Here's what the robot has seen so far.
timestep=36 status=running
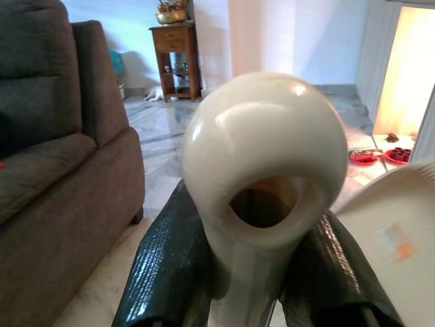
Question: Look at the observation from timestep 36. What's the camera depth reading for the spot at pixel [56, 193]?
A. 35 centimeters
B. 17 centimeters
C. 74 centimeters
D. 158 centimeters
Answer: C.

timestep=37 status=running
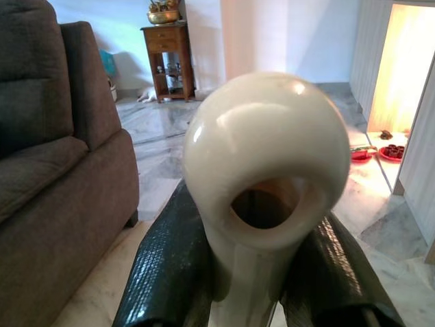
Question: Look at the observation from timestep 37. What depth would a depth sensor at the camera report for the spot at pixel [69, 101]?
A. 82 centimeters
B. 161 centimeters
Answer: A.

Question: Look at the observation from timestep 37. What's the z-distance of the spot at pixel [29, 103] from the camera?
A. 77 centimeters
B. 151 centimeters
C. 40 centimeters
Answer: A.

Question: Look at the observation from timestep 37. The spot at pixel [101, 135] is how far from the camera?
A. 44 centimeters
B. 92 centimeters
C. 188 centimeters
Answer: B.

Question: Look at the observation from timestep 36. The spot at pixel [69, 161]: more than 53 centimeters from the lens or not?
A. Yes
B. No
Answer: A.

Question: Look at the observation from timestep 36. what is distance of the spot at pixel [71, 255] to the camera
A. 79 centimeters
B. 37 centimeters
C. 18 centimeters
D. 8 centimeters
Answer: A.

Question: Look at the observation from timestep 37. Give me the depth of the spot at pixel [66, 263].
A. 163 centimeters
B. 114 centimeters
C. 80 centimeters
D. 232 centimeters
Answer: C.

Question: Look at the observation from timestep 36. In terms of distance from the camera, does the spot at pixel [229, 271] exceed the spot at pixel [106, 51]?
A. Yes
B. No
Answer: B.

